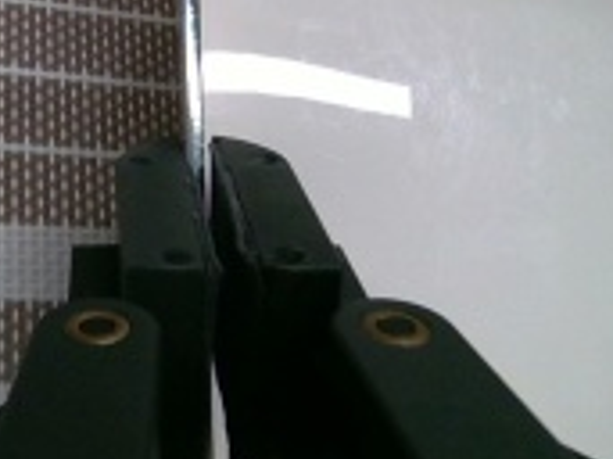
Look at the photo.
Identify whichever of the spot at [381, 310] and the spot at [403, 277] lies farther from the camera.
Answer:
The spot at [403, 277] is the more distant one.
When you look at this photo, can you tell me which of the two, the spot at [16, 234] or the spot at [202, 424], is positioned farther away from the camera that took it?
Answer:
The spot at [16, 234], by depth.
What's the distance to the spot at [363, 166] from the camera position?
Answer:
14.0cm from the camera.
